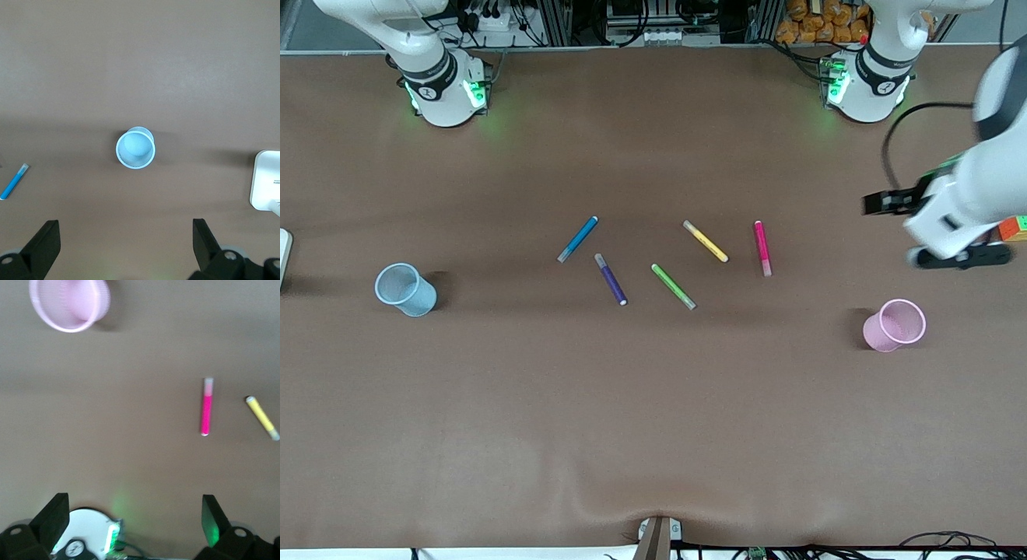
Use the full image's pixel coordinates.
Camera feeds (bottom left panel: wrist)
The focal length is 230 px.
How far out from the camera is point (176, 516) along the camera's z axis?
0.655m

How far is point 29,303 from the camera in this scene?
0.404m

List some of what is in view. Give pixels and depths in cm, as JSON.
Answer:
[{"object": "pink marker", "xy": [206, 414], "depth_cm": 47.6}, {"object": "yellow pen", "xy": [261, 416], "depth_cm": 47.2}, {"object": "pink cup", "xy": [69, 304], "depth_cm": 39.3}, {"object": "brown table", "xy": [108, 443], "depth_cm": 54.0}]

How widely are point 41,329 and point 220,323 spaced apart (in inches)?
12.79

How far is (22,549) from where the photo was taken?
0.290 ft

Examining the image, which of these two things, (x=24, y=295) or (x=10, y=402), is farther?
(x=10, y=402)

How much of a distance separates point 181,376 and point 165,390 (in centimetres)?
4.3

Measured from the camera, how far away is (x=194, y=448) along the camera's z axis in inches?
20.95

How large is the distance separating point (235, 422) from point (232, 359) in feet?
0.471

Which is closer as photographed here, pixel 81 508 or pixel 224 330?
pixel 224 330

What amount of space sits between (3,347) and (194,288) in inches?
14.54

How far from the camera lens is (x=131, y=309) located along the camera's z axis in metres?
0.396

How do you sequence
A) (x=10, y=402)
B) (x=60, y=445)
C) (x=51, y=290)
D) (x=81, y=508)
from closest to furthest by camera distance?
(x=51, y=290)
(x=10, y=402)
(x=60, y=445)
(x=81, y=508)

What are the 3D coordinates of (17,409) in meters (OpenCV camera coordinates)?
(-0.270, -0.023, 0.511)

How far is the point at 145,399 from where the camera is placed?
478 millimetres

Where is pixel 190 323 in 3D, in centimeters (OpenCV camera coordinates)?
(9.0, -17.2, 40.0)

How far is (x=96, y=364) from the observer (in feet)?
1.472

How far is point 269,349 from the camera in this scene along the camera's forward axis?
1.348ft
